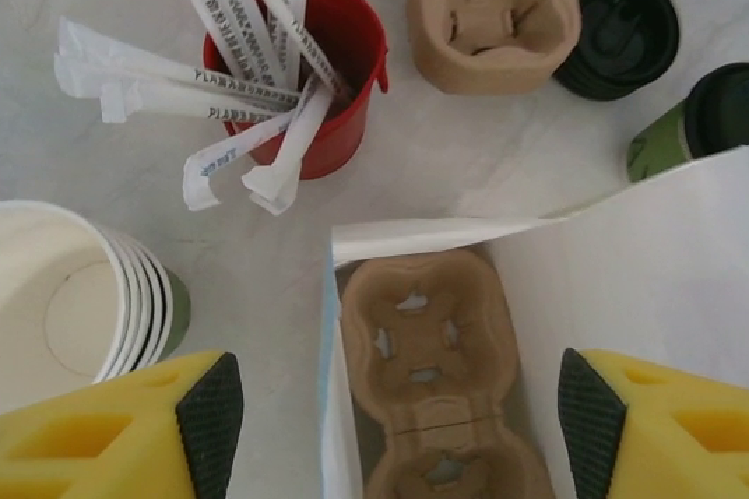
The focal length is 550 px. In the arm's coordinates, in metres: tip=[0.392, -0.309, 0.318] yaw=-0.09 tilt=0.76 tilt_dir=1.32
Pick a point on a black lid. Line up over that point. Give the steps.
Black lid: pixel (625, 49)
Where the gripper would land: (334, 346)
Error right in the image: about 0.211 m
Error up in the image: about 0.212 m
Image right, in the arm's axes = (cos(yaw), sin(yaw)) = (cos(-0.09), sin(-0.09)) = (0.996, -0.090)
Image up, in the arm's axes = (-sin(yaw), cos(yaw)) = (0.090, 0.996)
Move = error right * image right + error up * image up = 0.211 * (0.996, -0.090) + 0.212 * (0.090, 0.996) = (0.229, 0.192) m
Target = tip + move = (0.392, -0.309) + (0.229, 0.192) = (0.621, -0.117) m
Length of the move = sqrt(0.229^2 + 0.192^2) = 0.299 m
Lined up before the move (within 0.02 m)? 0.299 >= 0.02, so no
